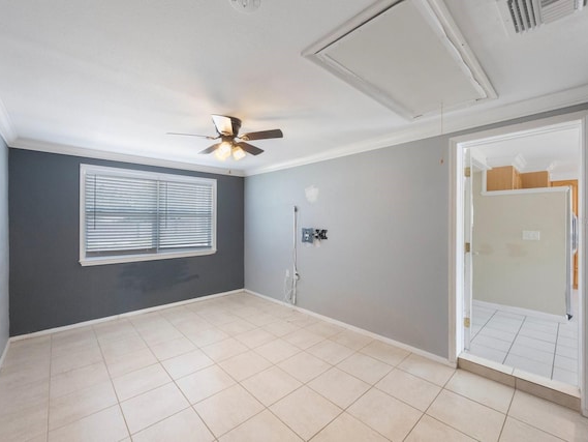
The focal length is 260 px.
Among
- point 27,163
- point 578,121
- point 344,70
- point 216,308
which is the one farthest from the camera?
point 216,308

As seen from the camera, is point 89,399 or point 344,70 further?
point 89,399

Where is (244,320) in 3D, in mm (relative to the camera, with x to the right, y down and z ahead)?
(-709, 1408, 3653)

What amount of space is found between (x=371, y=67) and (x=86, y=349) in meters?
3.82

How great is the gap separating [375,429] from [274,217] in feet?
10.5

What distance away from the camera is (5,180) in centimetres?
275

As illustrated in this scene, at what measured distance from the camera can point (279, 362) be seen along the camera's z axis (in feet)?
8.46

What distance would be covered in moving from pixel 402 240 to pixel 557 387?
62.9 inches

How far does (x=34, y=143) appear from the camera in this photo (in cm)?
299

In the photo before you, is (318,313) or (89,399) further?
(318,313)

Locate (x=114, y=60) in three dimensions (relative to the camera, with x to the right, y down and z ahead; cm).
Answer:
(-107, -96, 152)

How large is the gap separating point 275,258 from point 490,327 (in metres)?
3.16

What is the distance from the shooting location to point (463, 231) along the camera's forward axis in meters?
2.61

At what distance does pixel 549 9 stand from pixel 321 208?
9.06 ft

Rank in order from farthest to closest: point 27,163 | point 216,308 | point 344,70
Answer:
point 216,308, point 27,163, point 344,70

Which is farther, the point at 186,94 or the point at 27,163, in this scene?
the point at 27,163

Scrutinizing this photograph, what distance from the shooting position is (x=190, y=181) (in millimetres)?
4420

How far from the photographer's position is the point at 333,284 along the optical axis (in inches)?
141

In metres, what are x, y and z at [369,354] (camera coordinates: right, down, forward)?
(0.80, 1.41, 2.76)

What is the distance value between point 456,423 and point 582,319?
1.19 meters

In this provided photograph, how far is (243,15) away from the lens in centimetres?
118

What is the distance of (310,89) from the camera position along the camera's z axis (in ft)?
6.16

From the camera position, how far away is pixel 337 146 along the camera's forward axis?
3.35 metres
